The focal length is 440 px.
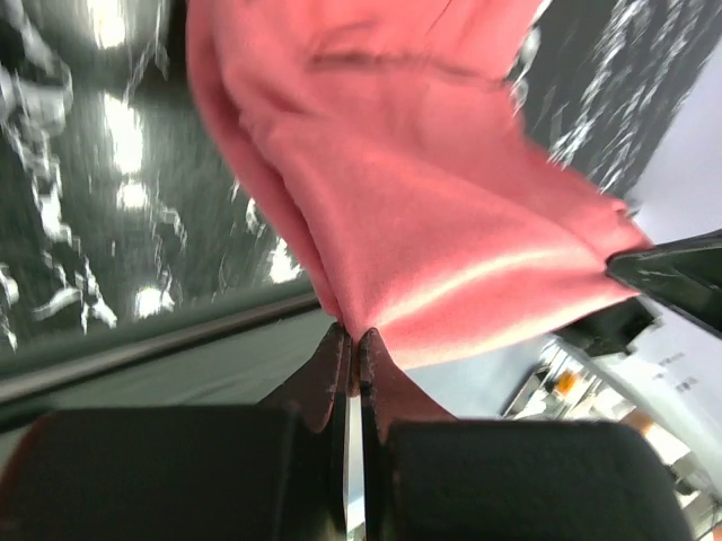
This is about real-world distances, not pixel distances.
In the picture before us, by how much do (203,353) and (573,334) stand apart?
0.379 meters

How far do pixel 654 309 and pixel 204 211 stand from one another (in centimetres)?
47.0

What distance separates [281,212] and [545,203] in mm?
170

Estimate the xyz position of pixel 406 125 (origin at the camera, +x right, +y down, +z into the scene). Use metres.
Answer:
(0.025, -0.086, 0.254)

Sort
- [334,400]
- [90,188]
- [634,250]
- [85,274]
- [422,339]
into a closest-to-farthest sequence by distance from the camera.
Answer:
1. [334,400]
2. [422,339]
3. [90,188]
4. [85,274]
5. [634,250]

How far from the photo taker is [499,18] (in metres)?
0.294

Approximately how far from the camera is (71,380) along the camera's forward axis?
266 mm

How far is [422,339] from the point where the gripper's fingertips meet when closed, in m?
0.030

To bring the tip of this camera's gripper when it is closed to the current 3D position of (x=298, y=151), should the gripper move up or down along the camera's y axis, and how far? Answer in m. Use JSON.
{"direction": "up", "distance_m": 0.069}

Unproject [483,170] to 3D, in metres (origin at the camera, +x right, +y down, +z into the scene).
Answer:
(0.073, -0.063, 0.265)

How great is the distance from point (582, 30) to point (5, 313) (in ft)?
1.505

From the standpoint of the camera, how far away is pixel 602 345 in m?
0.462

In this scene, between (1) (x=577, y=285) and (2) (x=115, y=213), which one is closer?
(2) (x=115, y=213)

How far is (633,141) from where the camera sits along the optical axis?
0.565m

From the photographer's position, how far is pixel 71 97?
186 millimetres

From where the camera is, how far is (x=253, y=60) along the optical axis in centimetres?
19.7

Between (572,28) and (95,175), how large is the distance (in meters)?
0.372

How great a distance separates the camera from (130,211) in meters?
0.229

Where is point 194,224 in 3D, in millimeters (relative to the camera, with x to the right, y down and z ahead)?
(-98, -29, 256)

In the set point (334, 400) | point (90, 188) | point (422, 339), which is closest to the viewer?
point (334, 400)

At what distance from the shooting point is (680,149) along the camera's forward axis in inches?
25.71

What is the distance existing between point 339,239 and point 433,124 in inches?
5.81

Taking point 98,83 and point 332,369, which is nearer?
point 332,369

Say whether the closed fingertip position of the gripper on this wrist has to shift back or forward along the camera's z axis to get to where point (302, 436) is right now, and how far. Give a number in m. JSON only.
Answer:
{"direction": "back", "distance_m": 0.110}

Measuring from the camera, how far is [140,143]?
213mm

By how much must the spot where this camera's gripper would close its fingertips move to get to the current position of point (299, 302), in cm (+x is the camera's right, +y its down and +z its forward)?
(-4.9, 0.3, 20.4)
